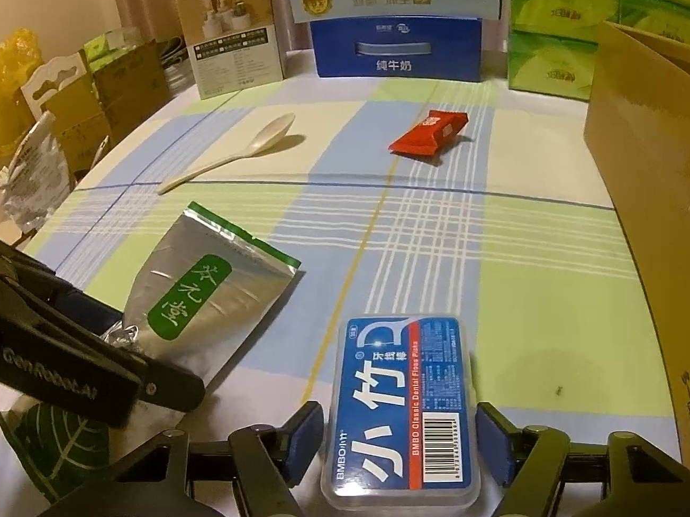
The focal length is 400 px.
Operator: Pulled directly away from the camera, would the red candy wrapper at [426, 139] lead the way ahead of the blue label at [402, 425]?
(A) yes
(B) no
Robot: A
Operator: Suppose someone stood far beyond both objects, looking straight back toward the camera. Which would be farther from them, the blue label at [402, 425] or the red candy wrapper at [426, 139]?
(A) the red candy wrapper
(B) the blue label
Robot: B
